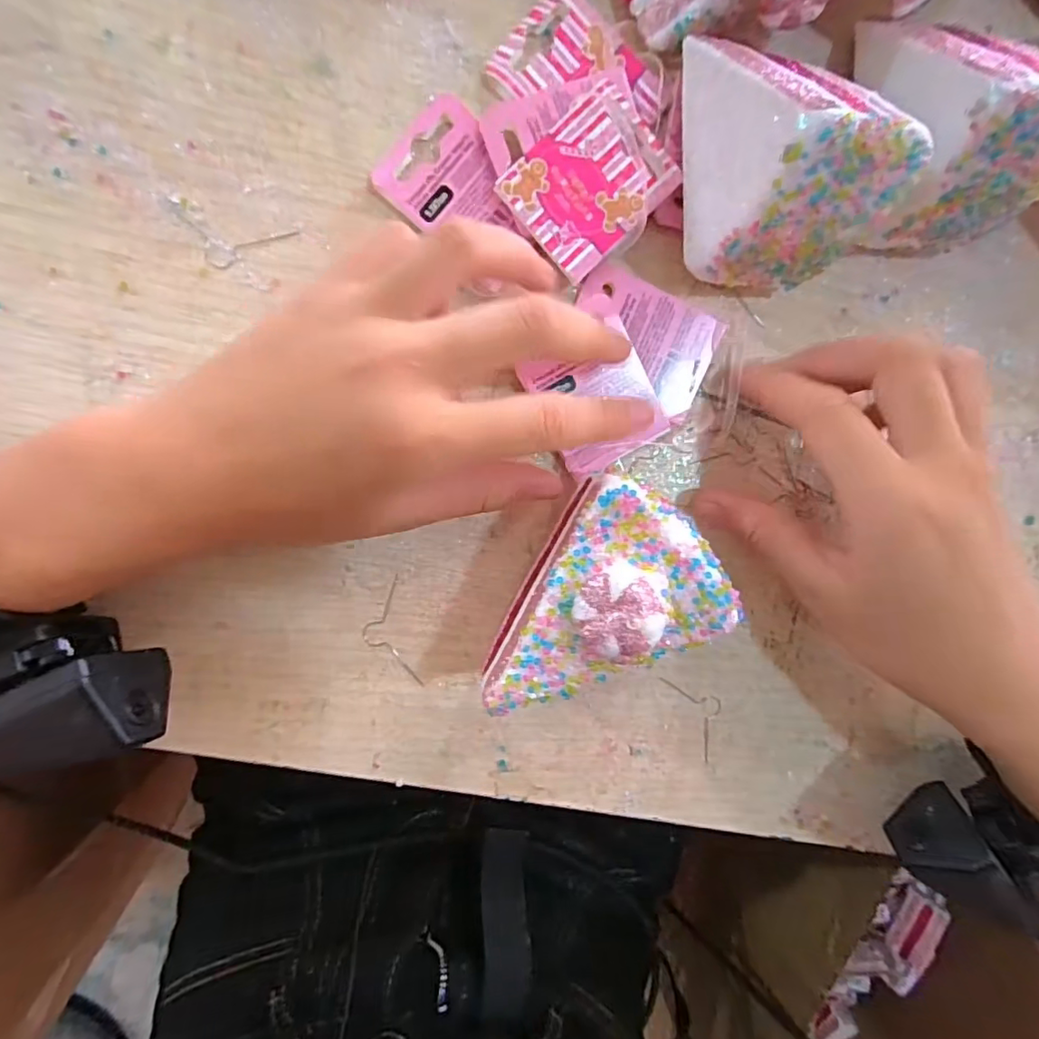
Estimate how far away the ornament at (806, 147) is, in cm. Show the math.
Endpoints: (748, 46), (748, 290)
True size: about 8.3 cm
Size in the image = 290 - 46 = 244 px
Focal length: about 550 px
Distance from the camera = focal length * true size / size in the image = 550 * 8.3 / 244 = 18.7 cm
